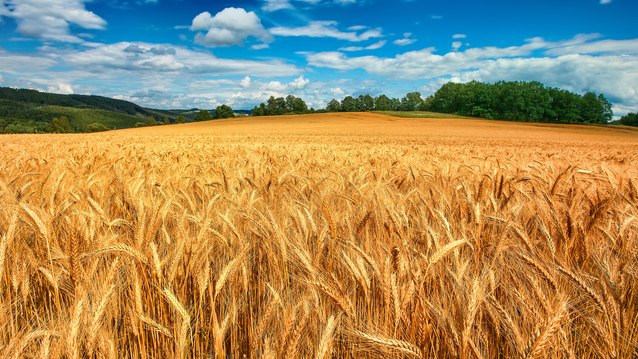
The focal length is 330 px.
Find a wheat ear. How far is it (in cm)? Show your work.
Pixel: (390, 343)
Opposite edges: (354, 333), (420, 352)
Span in pixels = sqrt((420 - 354)**2 + (352 - 333)**2) = 69 px
Physical span ~ 8.0 cm
Depth = focal length * physical span / span in pixels = 330 * 8.0 / 69 = 38.3 cm
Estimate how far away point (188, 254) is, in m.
0.41
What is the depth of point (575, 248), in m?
0.41
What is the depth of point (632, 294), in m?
0.40
